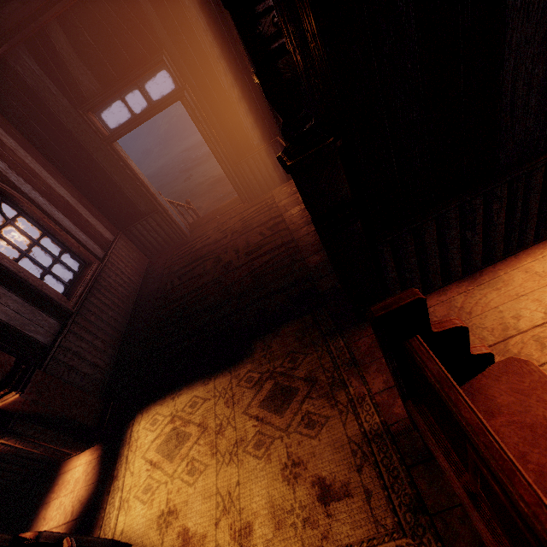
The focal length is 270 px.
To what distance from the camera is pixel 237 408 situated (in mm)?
2561

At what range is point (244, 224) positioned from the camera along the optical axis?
17.2ft

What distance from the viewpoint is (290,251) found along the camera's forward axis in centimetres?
394

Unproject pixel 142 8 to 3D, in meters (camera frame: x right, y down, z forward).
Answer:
(-1.89, -3.82, 3.95)

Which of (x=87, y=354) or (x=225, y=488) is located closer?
(x=225, y=488)

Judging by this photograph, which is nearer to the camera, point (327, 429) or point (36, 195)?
point (327, 429)

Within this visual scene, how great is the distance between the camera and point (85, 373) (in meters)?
3.56

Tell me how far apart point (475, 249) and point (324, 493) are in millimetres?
2208

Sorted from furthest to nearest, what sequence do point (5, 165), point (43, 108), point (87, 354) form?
point (43, 108) > point (5, 165) > point (87, 354)

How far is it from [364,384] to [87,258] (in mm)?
4592

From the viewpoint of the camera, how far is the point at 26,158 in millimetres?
4402

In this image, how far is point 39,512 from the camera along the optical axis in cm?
280

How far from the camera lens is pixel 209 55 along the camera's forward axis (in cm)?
438

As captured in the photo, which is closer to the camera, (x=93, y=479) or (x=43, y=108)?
(x=93, y=479)

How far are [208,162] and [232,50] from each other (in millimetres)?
10884

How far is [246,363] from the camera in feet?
9.45

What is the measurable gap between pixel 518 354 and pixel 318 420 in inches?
59.1

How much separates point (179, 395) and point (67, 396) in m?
1.11

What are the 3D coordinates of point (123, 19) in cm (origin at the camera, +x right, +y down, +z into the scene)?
(-218, -370, 397)

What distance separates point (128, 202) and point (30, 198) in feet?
5.23

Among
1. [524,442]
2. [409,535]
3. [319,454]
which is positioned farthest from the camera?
[319,454]

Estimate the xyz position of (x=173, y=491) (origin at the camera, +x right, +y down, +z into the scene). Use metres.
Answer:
(-0.84, 1.82, 2.29)

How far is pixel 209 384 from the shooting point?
2.91 meters
